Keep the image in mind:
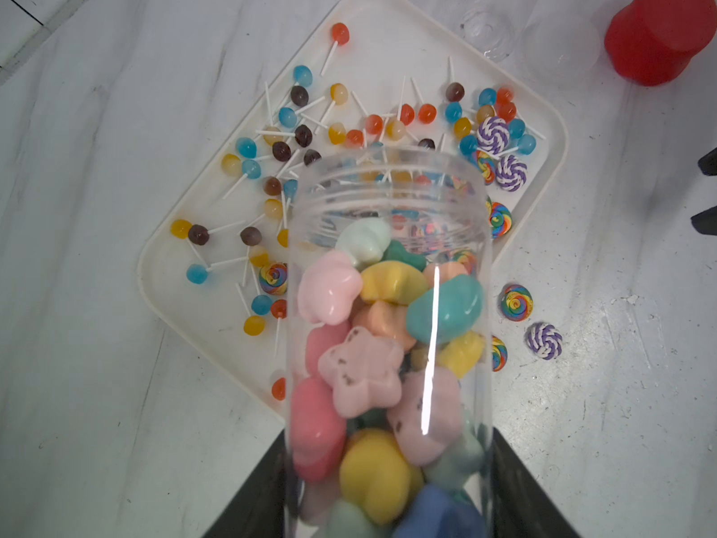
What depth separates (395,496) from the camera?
6.0 cm

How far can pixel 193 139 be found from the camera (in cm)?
26.1

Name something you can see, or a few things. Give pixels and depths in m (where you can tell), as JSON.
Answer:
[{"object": "white tray", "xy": [158, 279], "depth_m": 0.247}, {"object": "clear plastic jar", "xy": [390, 303]}]

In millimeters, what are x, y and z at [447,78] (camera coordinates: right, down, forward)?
(76, -149, 248)

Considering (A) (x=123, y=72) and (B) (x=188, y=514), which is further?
(A) (x=123, y=72)

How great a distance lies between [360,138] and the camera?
243 millimetres

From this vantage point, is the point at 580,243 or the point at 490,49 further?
the point at 490,49

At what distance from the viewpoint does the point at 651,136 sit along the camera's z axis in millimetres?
232

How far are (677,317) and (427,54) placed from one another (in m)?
0.283

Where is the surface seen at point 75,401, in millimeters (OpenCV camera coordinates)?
(-210, 92, 246)

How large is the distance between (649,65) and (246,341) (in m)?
0.377

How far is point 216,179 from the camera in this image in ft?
0.826

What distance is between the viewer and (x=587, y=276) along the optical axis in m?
0.225

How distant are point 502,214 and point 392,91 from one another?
0.131m

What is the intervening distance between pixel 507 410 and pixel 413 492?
19.6 cm

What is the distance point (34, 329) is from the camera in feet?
0.836

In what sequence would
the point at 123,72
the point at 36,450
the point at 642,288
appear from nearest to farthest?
the point at 642,288, the point at 36,450, the point at 123,72

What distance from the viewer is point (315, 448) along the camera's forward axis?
0.218ft
